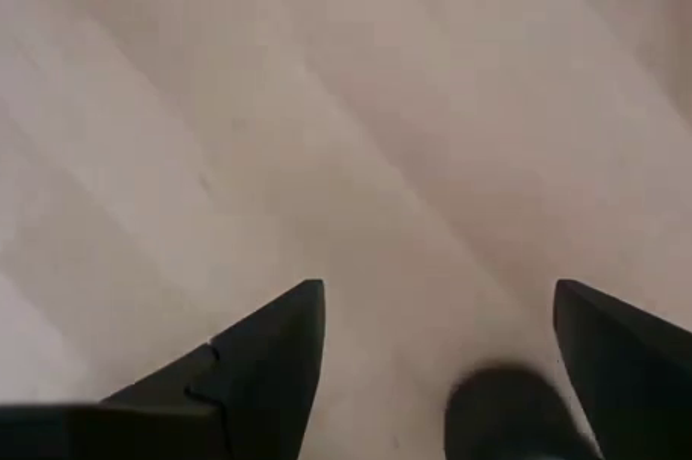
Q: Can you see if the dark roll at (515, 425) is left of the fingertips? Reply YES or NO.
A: NO
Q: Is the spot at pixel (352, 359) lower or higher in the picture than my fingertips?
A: lower
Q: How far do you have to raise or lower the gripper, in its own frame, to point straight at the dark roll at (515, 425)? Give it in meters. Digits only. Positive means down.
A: 0.058
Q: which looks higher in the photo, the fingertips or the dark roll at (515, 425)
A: the fingertips
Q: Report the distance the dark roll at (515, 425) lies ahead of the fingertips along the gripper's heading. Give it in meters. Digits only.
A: 0.024
